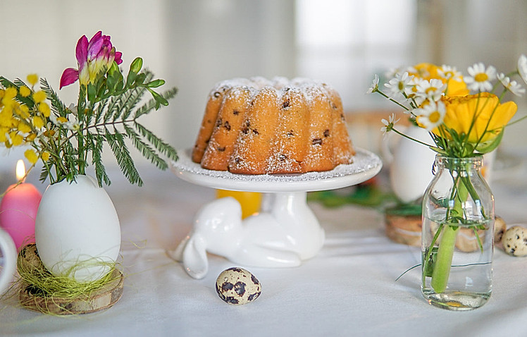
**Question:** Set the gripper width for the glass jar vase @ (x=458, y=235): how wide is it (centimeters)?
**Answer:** roughly 5.1 centimeters

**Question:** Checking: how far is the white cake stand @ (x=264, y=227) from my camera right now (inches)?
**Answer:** roughly 26.6 inches

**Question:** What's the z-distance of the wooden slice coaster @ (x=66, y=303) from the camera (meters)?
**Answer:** roughly 0.567 meters

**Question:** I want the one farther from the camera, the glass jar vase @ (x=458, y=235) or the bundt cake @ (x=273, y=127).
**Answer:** the bundt cake

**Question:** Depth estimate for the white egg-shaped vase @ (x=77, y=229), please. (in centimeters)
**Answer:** roughly 56.4 centimeters

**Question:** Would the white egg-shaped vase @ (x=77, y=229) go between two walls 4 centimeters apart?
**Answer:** no

